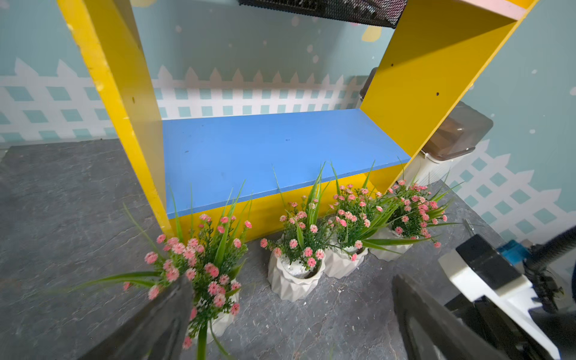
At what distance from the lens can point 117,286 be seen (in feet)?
1.024

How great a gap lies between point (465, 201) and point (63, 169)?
108.5cm

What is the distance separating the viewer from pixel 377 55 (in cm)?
72.1

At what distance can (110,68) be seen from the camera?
140mm

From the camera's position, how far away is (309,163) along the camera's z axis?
1.232 ft

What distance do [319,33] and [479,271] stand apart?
0.626 m

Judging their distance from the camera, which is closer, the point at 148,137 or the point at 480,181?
the point at 148,137

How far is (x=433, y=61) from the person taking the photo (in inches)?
15.37

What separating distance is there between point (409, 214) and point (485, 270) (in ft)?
0.630

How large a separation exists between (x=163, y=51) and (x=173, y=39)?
3.6 centimetres

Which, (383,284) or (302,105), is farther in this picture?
(302,105)

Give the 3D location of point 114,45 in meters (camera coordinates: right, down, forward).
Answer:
(-0.139, -0.095, 0.158)

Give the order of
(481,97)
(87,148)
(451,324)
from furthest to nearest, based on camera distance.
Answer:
(481,97) → (87,148) → (451,324)

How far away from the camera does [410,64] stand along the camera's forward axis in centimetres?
43.1

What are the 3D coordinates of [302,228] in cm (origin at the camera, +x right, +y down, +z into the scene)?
(1.6, 6.7, 26.9)

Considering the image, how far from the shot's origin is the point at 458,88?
0.361 m

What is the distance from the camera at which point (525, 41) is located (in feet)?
1.617
